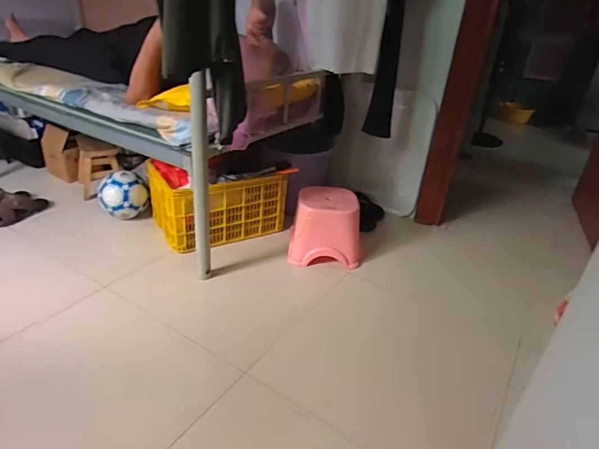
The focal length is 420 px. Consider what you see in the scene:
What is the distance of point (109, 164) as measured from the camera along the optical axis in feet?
6.250

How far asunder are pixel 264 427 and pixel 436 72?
54.82 inches

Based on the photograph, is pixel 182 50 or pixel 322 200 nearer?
pixel 182 50

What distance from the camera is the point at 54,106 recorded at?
5.222 ft

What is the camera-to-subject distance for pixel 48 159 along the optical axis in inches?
78.33

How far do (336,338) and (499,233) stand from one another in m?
0.874

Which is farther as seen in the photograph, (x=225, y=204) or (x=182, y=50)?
(x=225, y=204)

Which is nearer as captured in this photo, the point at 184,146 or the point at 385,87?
the point at 184,146

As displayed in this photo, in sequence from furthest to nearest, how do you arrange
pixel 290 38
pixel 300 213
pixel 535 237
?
1. pixel 290 38
2. pixel 535 237
3. pixel 300 213

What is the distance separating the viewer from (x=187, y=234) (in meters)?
1.518

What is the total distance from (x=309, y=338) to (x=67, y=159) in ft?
4.675

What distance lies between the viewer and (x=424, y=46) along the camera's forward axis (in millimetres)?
1637

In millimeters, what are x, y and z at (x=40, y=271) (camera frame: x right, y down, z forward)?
(-1111, 201, 1810)

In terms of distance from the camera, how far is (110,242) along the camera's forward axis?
183.7 cm

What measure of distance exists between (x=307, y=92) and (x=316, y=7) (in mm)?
319

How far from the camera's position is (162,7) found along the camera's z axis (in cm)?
92.6

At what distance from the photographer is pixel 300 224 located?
1.504 metres

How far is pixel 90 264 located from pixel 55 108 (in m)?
0.654

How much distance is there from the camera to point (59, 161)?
1.953 metres

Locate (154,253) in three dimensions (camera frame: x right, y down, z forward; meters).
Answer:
(-0.612, 0.122, 1.786)

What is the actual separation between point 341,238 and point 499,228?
0.760 metres

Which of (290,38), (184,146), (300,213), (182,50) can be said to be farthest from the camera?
(290,38)

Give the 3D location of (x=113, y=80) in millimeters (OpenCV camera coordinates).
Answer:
(-790, -613, 1798)
